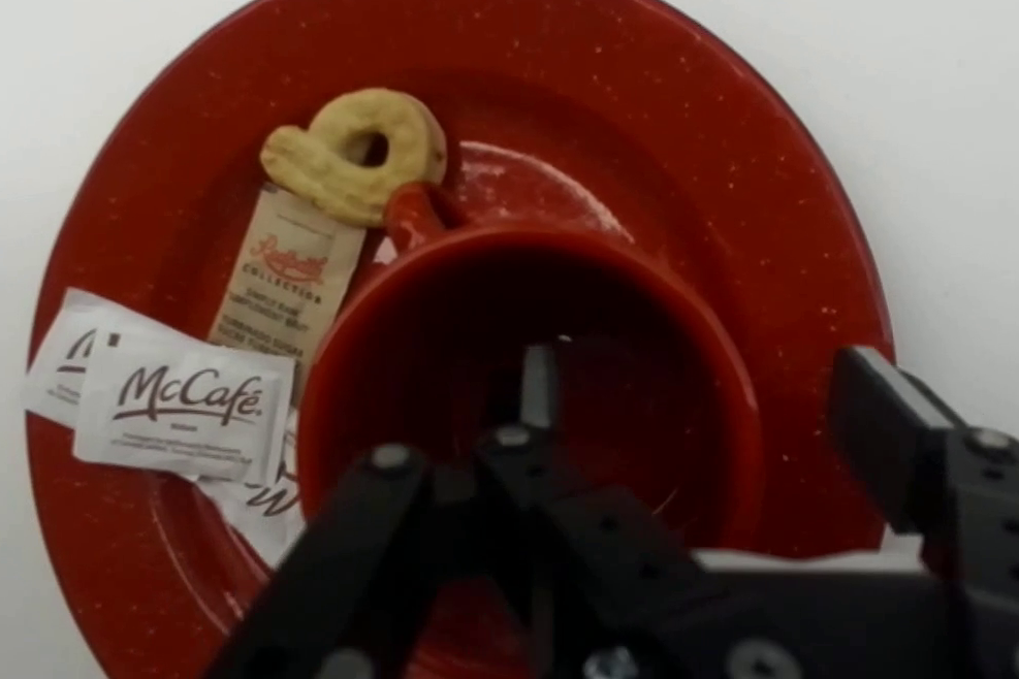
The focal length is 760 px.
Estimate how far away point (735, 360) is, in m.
0.138
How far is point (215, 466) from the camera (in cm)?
23.8
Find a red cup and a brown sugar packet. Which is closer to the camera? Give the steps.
Red cup: pixel (393, 398), depth ≈ 18.6 cm
Brown sugar packet: pixel (292, 272), depth ≈ 24.2 cm
Compare the depths: 18.6 < 24.2
Answer: red cup
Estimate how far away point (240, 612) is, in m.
0.236
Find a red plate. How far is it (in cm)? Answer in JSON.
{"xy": [623, 133], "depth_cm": 21.4}
